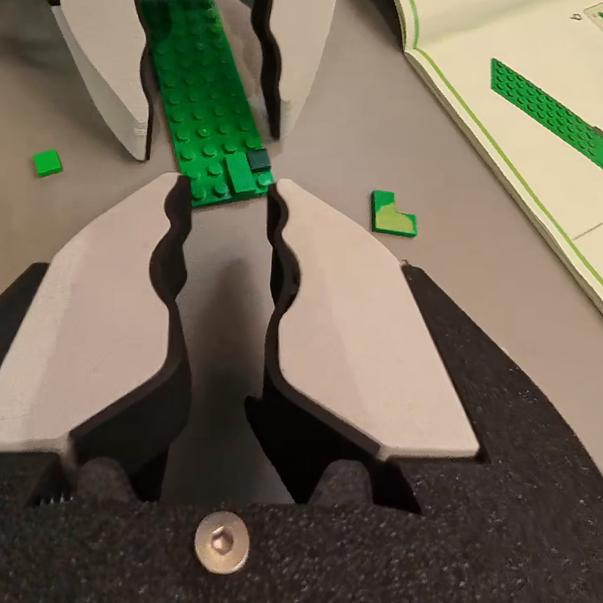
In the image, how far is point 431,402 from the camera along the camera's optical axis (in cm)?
7.6

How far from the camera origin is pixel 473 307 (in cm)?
18.1

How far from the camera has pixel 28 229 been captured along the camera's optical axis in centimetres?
14.2

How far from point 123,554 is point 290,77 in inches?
5.52

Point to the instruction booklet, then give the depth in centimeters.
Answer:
(577, 82), 22.1 centimeters

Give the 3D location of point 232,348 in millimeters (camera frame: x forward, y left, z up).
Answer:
(153, 24, -13)

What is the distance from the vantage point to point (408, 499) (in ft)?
0.219

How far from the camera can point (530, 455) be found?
7.2cm

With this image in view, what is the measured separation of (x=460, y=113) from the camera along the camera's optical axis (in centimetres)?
19.9

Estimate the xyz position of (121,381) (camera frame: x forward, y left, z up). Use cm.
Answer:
(7.0, 2.8, -1.1)

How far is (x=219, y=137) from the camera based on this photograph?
0.165m

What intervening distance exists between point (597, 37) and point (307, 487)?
245mm

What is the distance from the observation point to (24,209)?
142 millimetres
